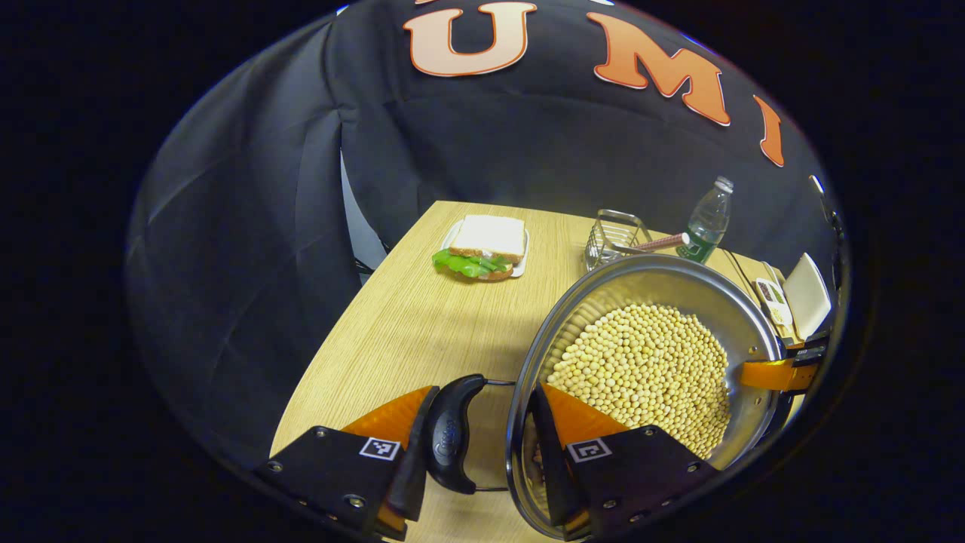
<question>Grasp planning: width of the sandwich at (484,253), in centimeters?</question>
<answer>It measures about 9.2 cm.</answer>
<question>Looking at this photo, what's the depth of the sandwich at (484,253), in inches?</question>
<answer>Looks like 11.4 in.</answer>
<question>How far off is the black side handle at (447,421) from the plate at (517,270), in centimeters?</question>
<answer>~23.7 cm</answer>
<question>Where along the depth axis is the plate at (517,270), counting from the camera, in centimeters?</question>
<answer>It's about 30.8 cm away.</answer>
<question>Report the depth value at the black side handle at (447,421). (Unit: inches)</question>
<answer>About 3.8 in.</answer>
